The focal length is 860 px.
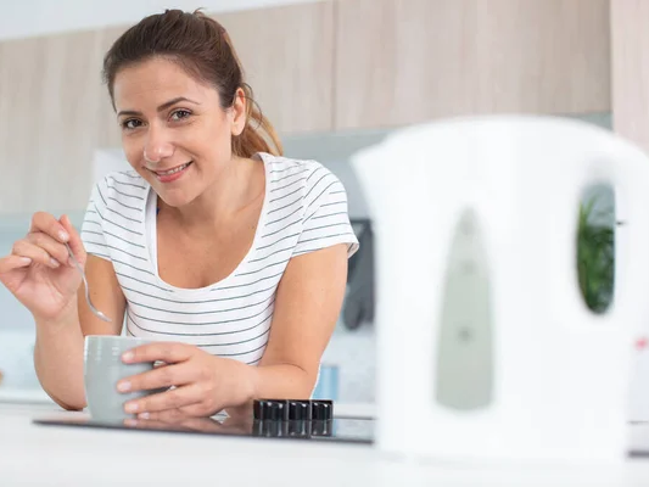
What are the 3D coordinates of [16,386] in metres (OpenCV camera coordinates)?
(-1.40, 0.65, 3.89)

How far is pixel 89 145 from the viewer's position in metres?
3.46

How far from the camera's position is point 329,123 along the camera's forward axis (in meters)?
3.06

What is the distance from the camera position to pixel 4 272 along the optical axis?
3.40 feet

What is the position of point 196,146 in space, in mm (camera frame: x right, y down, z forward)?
(-207, -157, 1389)

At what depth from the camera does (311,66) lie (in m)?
3.10

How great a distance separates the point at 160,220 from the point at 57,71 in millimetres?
2294

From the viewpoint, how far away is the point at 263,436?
616mm

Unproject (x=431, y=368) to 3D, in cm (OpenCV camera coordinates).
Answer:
(6, 7, 47)

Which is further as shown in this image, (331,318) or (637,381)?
(637,381)

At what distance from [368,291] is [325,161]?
0.57 metres

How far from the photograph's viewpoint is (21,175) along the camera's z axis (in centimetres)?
360

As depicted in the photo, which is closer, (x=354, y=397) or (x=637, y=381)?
(x=637, y=381)

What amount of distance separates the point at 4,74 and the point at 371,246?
176cm

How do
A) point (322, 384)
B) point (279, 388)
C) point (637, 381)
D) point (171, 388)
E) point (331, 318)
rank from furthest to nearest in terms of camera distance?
point (322, 384) > point (637, 381) > point (331, 318) > point (279, 388) > point (171, 388)

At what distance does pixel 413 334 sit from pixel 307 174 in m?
0.98

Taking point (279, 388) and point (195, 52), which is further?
point (195, 52)

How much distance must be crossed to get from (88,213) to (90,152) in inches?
80.1

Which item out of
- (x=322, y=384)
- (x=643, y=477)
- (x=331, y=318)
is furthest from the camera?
(x=322, y=384)

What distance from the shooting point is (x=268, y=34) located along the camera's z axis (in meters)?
3.18

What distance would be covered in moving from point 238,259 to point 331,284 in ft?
0.62

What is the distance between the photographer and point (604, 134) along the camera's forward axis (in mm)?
447

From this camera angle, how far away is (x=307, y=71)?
3105 mm
